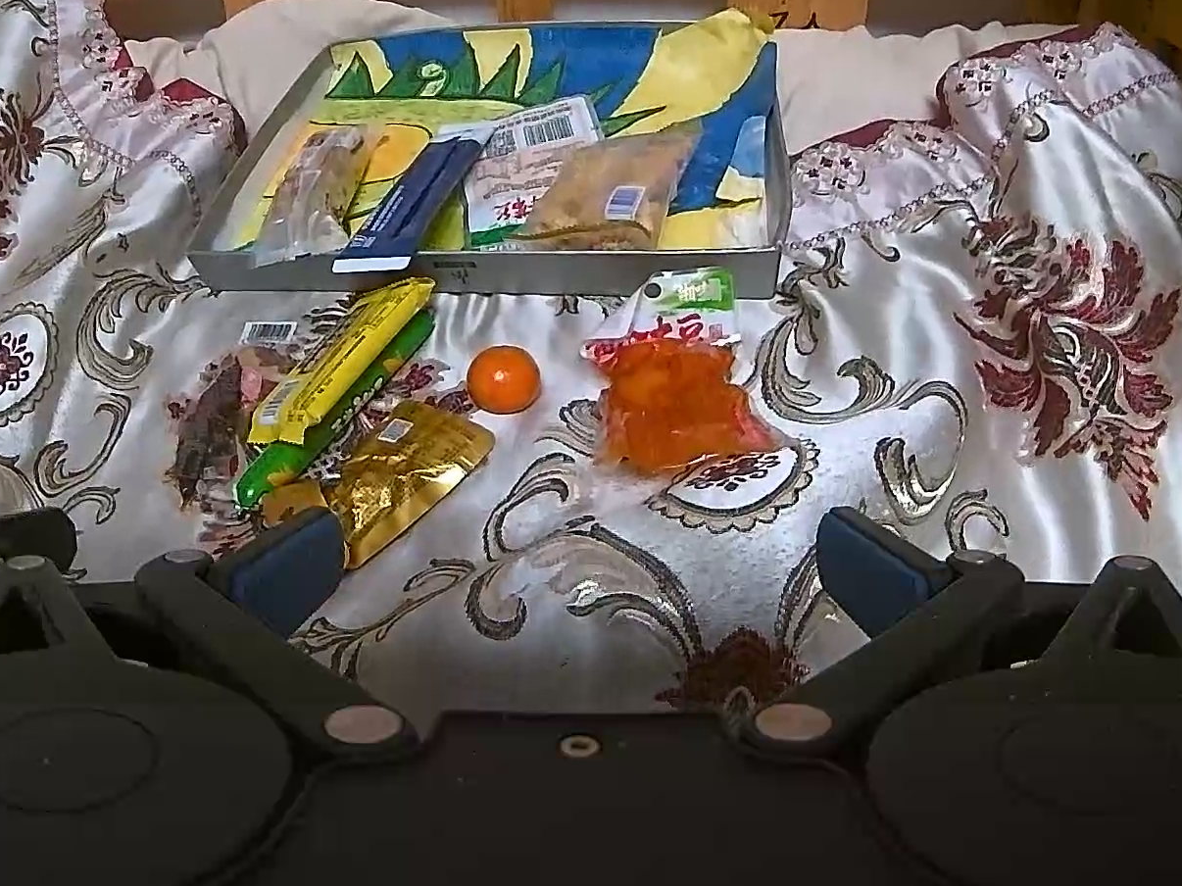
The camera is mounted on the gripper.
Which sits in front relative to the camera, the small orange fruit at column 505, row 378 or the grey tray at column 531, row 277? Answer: The small orange fruit is the nearer one.
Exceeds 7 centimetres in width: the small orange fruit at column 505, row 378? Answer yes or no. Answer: no
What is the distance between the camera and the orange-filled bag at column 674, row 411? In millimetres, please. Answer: That's 300 millimetres.
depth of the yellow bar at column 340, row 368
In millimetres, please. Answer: The camera is 332 millimetres from the yellow bar at column 340, row 368.
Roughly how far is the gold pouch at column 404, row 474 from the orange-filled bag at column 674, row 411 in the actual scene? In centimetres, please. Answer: I get 11.7 centimetres.
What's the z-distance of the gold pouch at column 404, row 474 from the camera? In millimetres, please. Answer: Depth: 302 millimetres.
